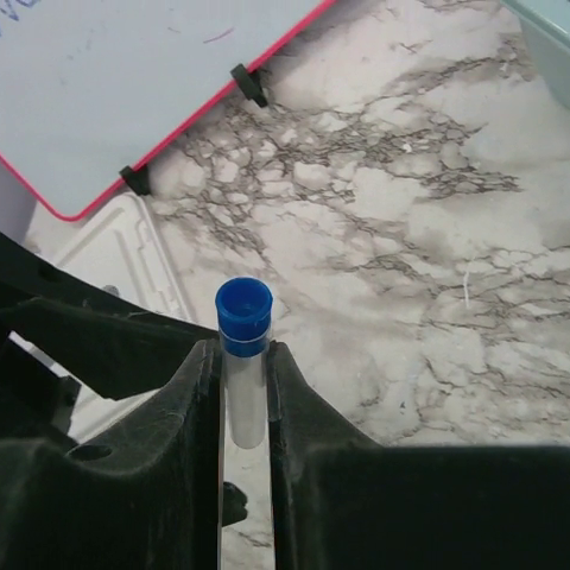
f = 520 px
> Find the true width of the blue cap. Tell me briefly.
From the image, the width of the blue cap is estimated at 1.2 cm.
> The blue cap: how long? Tell me briefly.
The span of the blue cap along its longest direction is 2.0 cm.
> How much distance separates the camera from the blue cap? Tell me briefly.
Measured from the camera, the blue cap is 12.2 cm away.
